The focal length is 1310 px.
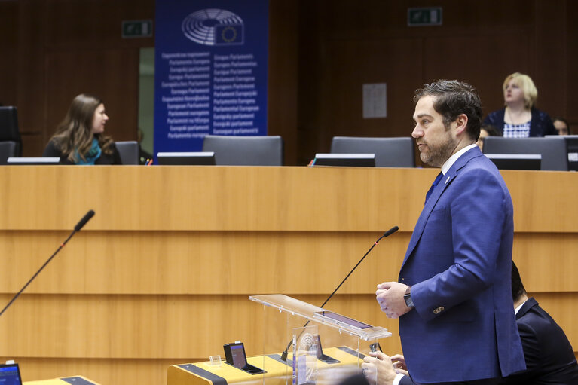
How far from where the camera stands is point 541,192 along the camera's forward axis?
19.1 ft

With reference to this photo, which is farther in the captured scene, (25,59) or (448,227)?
(25,59)

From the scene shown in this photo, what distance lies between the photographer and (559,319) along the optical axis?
5703 mm

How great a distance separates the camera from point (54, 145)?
7.62 m

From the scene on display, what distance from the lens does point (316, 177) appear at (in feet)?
19.1

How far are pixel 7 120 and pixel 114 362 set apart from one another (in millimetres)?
3146

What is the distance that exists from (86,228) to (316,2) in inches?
297

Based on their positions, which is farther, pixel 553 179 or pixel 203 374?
pixel 553 179

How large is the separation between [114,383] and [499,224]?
9.68 ft

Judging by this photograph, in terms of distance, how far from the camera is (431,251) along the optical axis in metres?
3.31

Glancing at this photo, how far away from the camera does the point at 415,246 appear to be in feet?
11.2

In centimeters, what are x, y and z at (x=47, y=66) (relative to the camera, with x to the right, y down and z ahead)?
(-248, -129, 1344)

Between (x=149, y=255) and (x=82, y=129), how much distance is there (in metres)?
2.17

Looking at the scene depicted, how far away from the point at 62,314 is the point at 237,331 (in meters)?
0.76

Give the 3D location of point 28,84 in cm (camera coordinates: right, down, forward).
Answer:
(-267, -110, 1343)

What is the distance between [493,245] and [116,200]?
296 cm

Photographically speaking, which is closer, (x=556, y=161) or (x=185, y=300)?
(x=185, y=300)

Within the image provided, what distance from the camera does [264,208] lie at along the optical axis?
227 inches

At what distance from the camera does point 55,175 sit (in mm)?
5845

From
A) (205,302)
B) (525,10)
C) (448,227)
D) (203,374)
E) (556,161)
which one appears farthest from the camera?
(525,10)

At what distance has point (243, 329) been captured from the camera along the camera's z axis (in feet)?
18.7

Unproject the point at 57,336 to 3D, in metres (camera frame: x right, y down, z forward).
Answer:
(-1.00, 0.62, 5.69)

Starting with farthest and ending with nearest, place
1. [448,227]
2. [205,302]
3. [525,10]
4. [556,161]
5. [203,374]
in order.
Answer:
[525,10]
[556,161]
[205,302]
[203,374]
[448,227]
